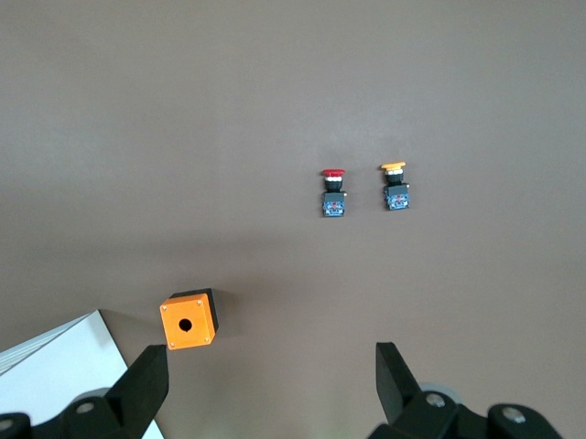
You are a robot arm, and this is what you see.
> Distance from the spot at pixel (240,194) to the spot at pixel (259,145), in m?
0.089
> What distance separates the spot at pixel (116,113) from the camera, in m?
0.598
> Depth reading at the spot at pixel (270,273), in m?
0.631
